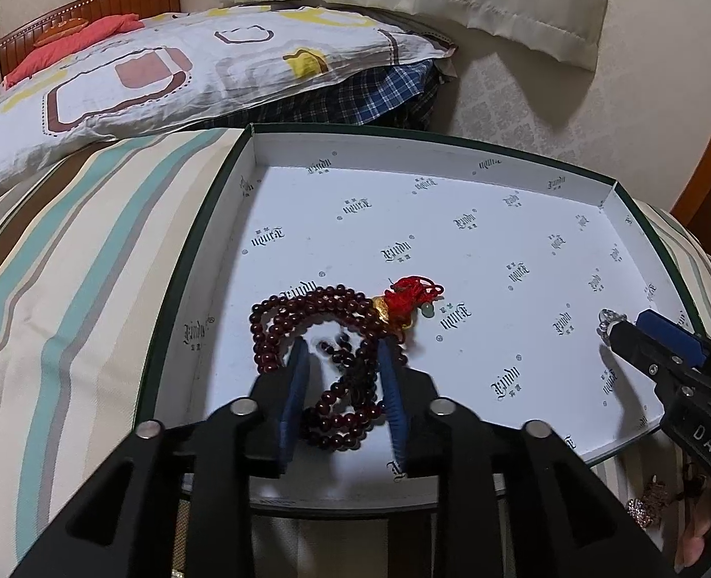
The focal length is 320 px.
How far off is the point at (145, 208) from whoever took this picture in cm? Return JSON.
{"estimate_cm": 17.8}
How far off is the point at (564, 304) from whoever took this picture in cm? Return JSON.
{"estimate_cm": 16.7}
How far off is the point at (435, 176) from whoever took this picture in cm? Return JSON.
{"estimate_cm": 22.4}
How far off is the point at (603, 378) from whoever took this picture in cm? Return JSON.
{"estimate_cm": 13.8}
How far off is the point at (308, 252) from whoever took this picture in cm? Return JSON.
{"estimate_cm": 16.9}
